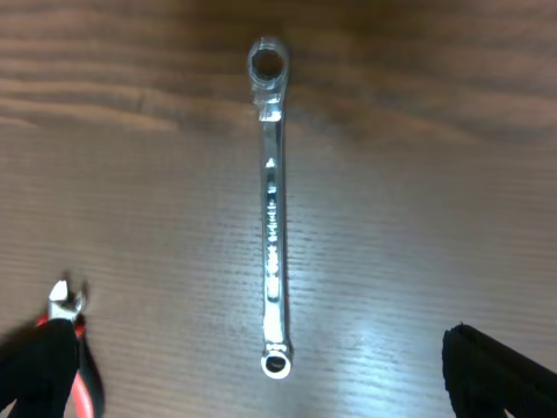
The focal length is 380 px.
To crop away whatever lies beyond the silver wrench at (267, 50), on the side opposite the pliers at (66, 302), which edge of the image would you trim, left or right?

right

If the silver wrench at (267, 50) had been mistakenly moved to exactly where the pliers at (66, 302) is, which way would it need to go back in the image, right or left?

right

